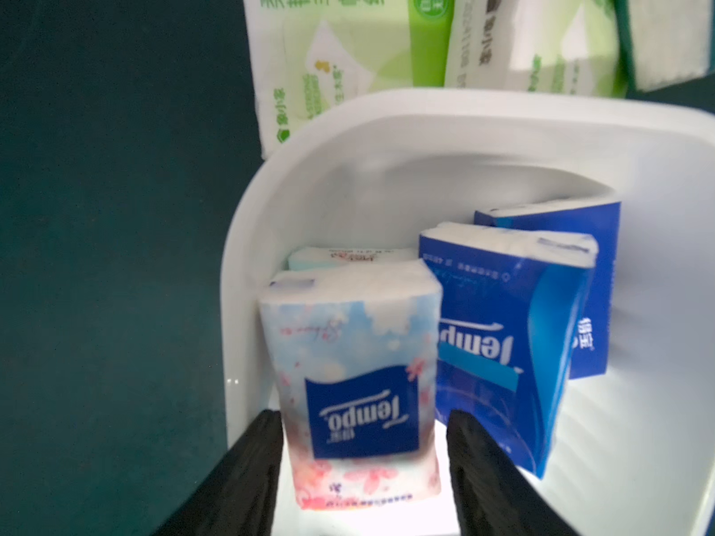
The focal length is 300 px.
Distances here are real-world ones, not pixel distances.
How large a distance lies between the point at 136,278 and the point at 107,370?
46 mm

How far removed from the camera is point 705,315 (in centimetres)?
10.1

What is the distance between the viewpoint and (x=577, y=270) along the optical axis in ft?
0.274

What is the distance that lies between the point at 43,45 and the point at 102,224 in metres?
0.065

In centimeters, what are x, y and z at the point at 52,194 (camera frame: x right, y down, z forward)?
(-12.7, -2.9, 12.8)

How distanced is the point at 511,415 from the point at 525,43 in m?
0.106

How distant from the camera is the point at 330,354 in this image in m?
0.085

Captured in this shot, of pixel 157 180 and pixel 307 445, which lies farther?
pixel 157 180

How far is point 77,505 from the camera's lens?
164 mm

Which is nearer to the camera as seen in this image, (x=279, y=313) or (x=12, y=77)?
(x=279, y=313)

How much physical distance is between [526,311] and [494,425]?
1.58 inches

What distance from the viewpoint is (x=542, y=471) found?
9.9 centimetres

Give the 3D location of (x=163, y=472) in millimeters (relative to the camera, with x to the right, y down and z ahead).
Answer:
(-101, 100, 162)

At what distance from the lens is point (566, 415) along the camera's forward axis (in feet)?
0.489

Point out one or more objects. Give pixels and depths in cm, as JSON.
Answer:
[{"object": "floral pink-and-blue Tempo pack", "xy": [349, 362], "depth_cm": 8.6}, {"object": "pale pack", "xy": [349, 255], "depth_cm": 11.0}]

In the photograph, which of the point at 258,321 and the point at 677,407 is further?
the point at 677,407

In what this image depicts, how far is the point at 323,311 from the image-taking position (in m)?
0.082

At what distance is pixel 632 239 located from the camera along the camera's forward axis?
11.5 centimetres
